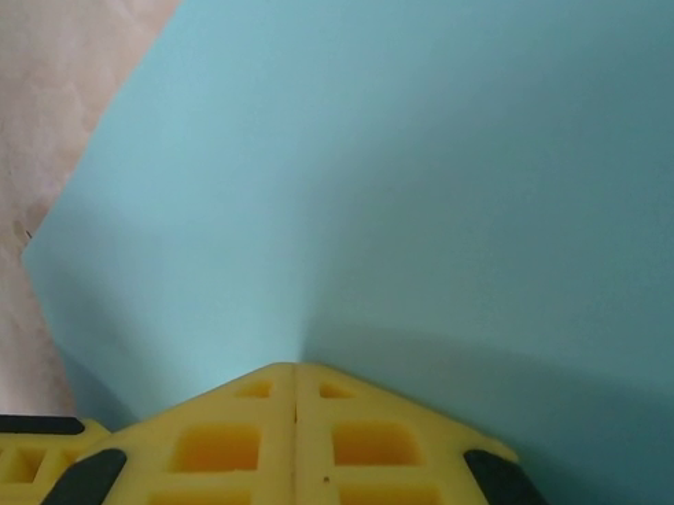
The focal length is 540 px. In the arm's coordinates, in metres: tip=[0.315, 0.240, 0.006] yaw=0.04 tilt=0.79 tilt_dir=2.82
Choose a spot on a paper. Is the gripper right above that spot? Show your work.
Paper: at (407, 126)
Spot straight below the gripper: (304, 388)
Offset right in the image ~ 0.020 m
Offset up in the image ~ 0.047 m
Image right, in the arm's axes = (cos(yaw), sin(yaw)) = (cos(0.04), sin(0.04)) = (0.999, 0.040)
Image up, in the arm's axes = (-sin(yaw), cos(yaw)) = (-0.040, 0.999)
Move = offset right * image right + offset up * image up = 0.020 * (0.999, 0.040) + 0.047 * (-0.040, 0.999) = (0.018, 0.048) m
Goal = tip + move = (0.315, 0.240) + (0.018, 0.048) = (0.333, 0.288) m
Distance to move = sqrt(0.018**2 + 0.048**2) = 0.051 m
Lined up (within 0.02 m)? 0.051 >= 0.02, so no
